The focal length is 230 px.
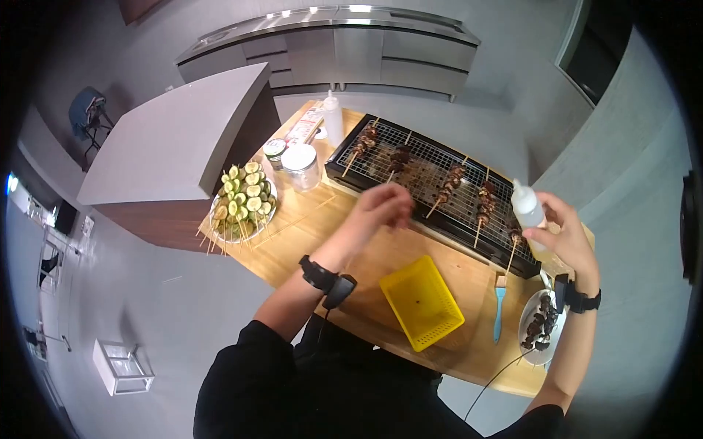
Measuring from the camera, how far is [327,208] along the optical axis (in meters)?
0.56

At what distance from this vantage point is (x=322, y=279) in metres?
0.38

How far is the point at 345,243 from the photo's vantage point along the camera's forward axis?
14.76 inches

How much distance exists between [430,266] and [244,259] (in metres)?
0.42

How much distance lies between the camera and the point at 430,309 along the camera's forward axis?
17.24 inches

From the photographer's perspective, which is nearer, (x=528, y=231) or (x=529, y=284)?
(x=528, y=231)

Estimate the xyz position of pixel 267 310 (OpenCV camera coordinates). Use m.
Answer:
(-0.148, 0.159, 0.356)

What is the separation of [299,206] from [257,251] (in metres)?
0.15

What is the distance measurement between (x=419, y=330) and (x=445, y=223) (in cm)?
26.5

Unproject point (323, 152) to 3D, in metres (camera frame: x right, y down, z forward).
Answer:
(-0.084, -0.199, 0.646)

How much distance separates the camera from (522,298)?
44.1cm

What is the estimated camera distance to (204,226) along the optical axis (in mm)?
547

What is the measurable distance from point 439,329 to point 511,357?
26.3 cm

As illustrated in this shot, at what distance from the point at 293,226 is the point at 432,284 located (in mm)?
350

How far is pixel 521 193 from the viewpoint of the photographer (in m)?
0.26

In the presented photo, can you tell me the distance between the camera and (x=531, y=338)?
355 mm

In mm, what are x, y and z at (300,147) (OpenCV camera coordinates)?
(-124, -177, 529)

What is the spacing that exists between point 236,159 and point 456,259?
688mm

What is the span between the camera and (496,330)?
0.41 meters
